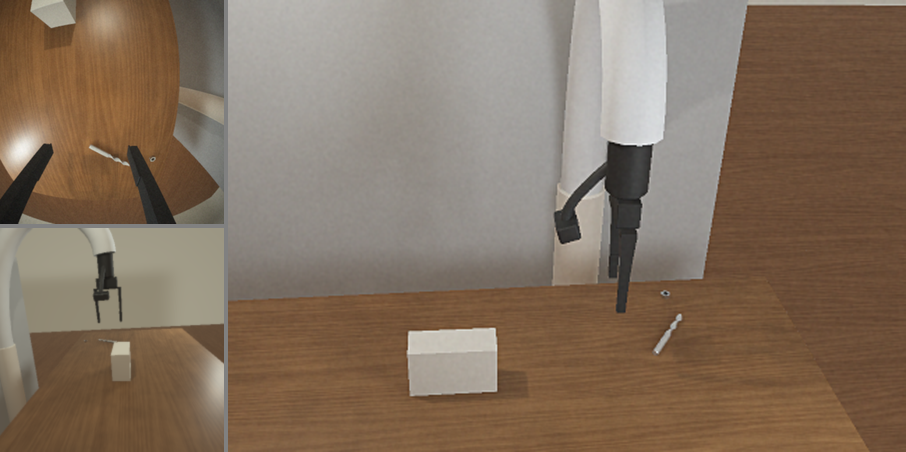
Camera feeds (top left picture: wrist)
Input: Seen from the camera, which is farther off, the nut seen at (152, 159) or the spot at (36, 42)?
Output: The nut seen at (152, 159)
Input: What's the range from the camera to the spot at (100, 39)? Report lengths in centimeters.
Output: 16.1 cm
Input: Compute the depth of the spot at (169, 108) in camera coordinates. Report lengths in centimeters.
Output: 20.8 cm
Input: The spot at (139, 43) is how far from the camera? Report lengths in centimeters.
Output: 16.8 cm
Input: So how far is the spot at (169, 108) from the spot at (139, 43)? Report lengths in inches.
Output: 5.3 in
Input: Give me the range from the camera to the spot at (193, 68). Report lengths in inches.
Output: 17.3 in
